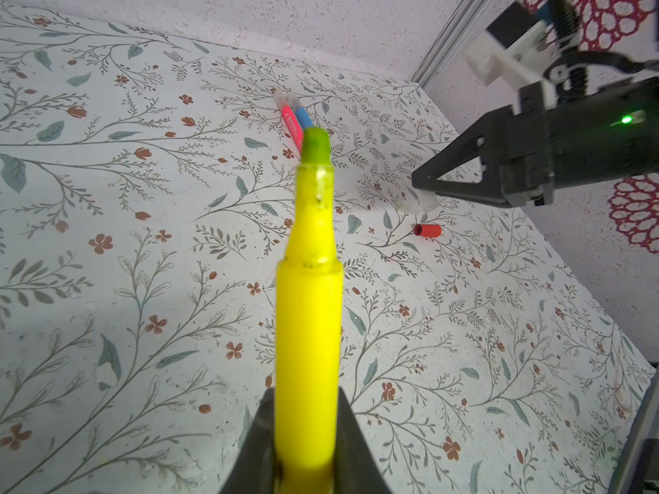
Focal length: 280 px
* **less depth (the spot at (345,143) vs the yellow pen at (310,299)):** yellow pen at (310,299)
